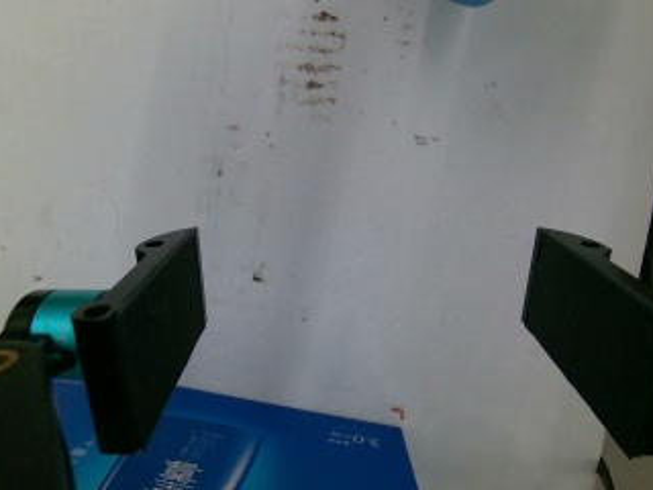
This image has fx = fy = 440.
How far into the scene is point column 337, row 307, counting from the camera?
0.305m
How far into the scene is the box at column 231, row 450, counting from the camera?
0.241m
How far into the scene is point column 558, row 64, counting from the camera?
0.293m
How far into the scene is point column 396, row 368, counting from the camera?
0.308m
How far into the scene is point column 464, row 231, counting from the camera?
0.301m
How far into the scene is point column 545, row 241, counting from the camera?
0.104m
